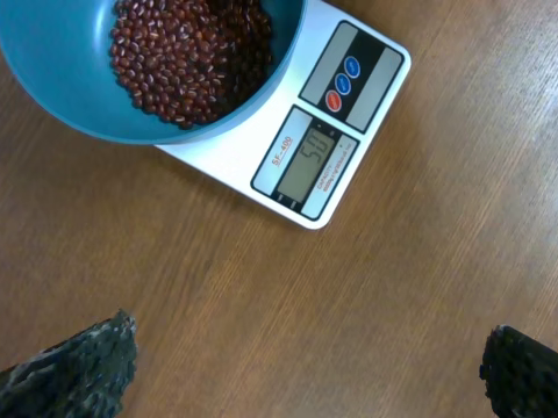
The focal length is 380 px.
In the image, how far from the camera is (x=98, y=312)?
0.30 meters

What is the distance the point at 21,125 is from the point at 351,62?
0.872 ft

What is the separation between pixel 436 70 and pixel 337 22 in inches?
3.38

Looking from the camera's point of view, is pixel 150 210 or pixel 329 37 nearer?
pixel 329 37

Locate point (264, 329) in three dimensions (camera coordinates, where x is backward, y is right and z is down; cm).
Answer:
(-28.7, -1.0, 9.1)

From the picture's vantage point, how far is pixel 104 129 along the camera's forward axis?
0.738ft

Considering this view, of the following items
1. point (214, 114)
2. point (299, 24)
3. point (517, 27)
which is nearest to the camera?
point (299, 24)

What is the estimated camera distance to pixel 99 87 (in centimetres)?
26.0

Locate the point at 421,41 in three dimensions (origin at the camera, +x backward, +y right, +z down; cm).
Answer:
(-28.8, 11.3, -13.3)

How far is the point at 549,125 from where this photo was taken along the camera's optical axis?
27.2cm

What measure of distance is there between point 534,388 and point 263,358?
23.3 centimetres

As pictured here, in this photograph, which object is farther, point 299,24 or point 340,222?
point 340,222

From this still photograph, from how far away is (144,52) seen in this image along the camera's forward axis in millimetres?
266

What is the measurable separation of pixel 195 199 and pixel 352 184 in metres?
0.12

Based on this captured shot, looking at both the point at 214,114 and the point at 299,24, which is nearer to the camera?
the point at 299,24

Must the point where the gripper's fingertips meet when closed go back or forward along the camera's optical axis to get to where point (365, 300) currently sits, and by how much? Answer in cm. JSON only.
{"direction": "forward", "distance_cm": 18.5}

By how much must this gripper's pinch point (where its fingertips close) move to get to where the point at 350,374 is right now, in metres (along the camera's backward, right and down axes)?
(-0.183, 0.045, 0.090)

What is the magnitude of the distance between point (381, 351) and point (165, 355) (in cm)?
16.3

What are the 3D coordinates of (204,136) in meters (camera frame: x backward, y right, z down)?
(-0.212, -0.040, -0.040)

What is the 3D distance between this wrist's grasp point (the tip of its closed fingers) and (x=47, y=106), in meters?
0.19

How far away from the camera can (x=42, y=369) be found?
7.0 centimetres

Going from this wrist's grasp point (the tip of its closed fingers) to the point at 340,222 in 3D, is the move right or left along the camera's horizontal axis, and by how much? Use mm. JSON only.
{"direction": "right", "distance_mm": 39}

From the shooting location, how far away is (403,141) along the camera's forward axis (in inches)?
11.21

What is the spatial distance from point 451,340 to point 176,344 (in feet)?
0.68

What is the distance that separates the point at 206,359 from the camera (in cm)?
29.1

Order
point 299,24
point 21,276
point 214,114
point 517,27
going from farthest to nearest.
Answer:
point 21,276 → point 517,27 → point 214,114 → point 299,24

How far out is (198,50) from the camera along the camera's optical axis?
0.26 meters
